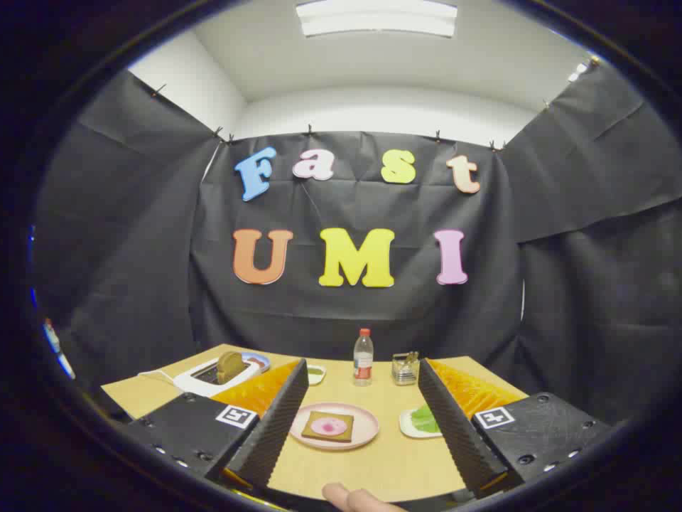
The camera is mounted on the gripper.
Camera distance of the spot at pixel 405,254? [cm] 107.3 centimeters
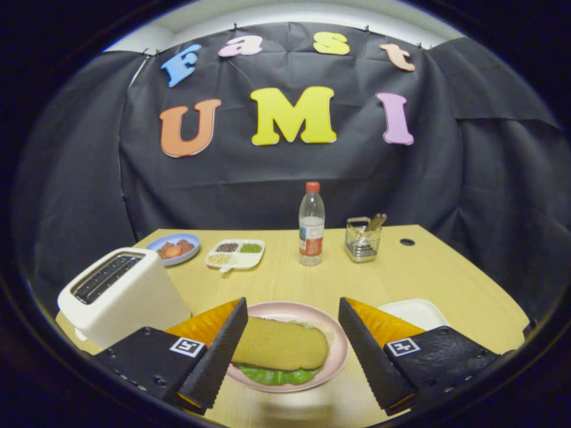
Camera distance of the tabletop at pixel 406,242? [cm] 54.6 centimeters
